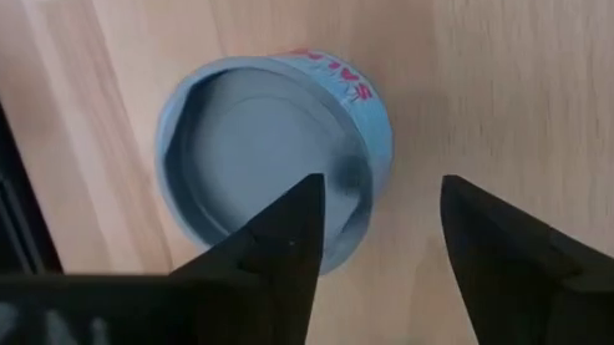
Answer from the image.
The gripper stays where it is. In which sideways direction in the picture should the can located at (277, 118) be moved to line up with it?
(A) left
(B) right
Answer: (B)
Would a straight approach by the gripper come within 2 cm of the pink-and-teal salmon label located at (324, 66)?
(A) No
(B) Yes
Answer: (A)
